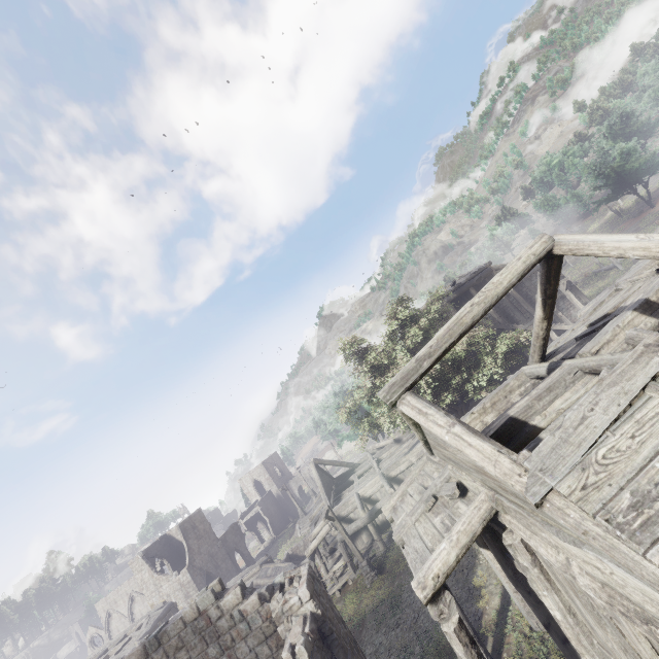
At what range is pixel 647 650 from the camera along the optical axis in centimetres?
375

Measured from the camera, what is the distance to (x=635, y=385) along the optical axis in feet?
13.8

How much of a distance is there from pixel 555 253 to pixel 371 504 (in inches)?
849

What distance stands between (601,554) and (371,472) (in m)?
24.2

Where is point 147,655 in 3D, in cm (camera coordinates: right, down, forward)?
(-548, 982, 993)

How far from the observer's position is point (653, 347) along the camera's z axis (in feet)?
14.6

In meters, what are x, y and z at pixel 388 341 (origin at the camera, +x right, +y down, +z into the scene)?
(3.58, 0.72, 19.91)

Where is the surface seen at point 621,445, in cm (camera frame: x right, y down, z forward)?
(342, 136, 386)

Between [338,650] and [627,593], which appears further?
[338,650]

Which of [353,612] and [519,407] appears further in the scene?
[353,612]

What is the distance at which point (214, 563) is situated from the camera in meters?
37.5

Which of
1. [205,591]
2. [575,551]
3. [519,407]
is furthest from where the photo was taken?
[205,591]

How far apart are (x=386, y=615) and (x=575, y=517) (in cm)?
1711

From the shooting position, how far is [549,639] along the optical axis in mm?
9617

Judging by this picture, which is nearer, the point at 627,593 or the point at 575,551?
the point at 627,593

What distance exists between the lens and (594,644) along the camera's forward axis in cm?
586

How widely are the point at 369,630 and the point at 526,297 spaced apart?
25.4 m

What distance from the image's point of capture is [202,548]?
123ft

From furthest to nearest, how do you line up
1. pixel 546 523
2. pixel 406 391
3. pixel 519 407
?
pixel 519 407 > pixel 406 391 > pixel 546 523

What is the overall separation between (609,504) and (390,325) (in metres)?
16.2

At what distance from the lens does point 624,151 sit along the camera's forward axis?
45.5 metres

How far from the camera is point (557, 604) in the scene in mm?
6035

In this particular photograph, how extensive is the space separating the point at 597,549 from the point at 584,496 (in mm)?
494
